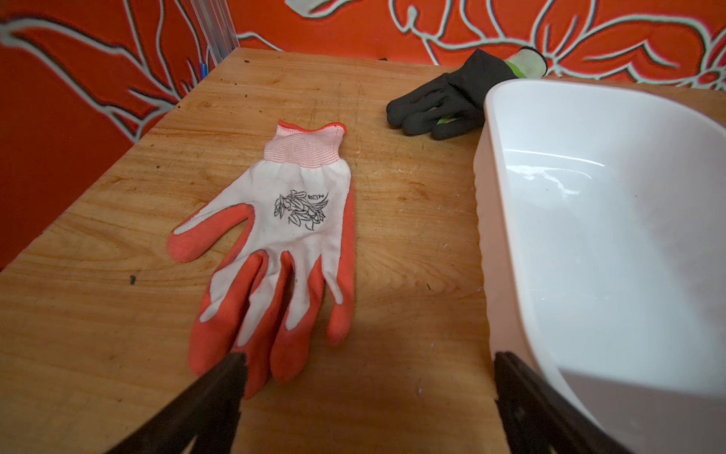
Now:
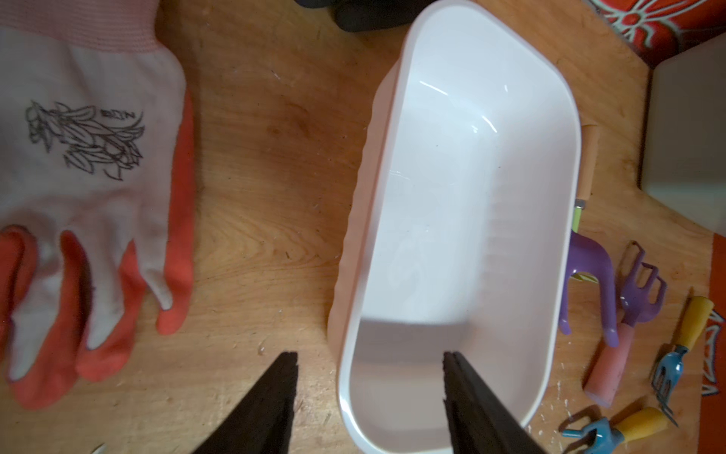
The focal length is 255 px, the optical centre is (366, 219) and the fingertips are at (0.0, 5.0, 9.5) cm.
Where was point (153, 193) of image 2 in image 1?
[332, 230]
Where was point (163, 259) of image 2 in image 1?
[336, 268]
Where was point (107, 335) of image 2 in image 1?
[298, 320]
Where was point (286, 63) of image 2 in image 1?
[405, 164]
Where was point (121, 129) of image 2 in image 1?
[316, 204]
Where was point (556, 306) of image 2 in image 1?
out of view
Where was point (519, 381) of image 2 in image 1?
out of view
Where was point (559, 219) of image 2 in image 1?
out of view
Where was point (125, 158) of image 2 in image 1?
[316, 217]
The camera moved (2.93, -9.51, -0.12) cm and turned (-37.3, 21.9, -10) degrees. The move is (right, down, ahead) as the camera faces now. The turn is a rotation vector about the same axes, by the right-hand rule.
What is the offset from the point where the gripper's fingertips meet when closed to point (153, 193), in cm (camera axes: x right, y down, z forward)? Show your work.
Match in image 1: (332, 230)
Lens distortion: small
Without the rotation = (332, 230) rotated by (37.3, -21.9, 10) degrees = (211, 4)
Parallax in y = 4 - 193 = -189 px
Pixels from centre = 4 - 219 = -215 px
Depth = (focal length · move down - pixels from centre · move ahead) / parallax = (255 · (-9.51) - (-215) · (-0.12)) / (-189) = (-2425.05 - 25.8) / (-189) = -2450.85 / (-189) = 13.0 cm
Right of the camera = (x - centre x) · depth / focal length = (153 - 366) · 13.0 / 255 = -10.9 cm
Down from the camera = (y - centre y) · depth / focal length = (193 - 219) · 13.0 / 255 = -1.3 cm
From the fingertips = (right, down, depth) - fingertips = (-10.9, -1.3, 13.0) - (0.0, 5.0, 9.5) = (-10.9, -6.3, 3.5) cm
Between the fingers? no
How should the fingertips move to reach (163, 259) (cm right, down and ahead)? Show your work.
Match in image 1: (336, 268)
Lens distortion: small
Without the rotation = (336, 268) rotated by (37.3, -21.9, 10) degrees = (220, 66)
Parallax in y = 66 - 259 = -193 px
Pixels from centre = 66 - 219 = -153 px
Depth = (focal length · move down - pixels from centre · move ahead) / parallax = (255 · (-9.51) - (-153) · (-0.12)) / (-193) = (-2425.05 - 18.36) / (-193) = -2443.41 / (-193) = 12.7 cm
Right of the camera = (x - centre x) · depth / focal length = (163 - 366) · 12.7 / 255 = -10.1 cm
Down from the camera = (y - centre y) · depth / focal length = (259 - 219) · 12.7 / 255 = 2.0 cm
From the fingertips = (right, down, depth) - fingertips = (-10.1, 2.0, 12.7) - (0.0, 5.0, 9.5) = (-10.1, -3.0, 3.2) cm
Between the fingers? no
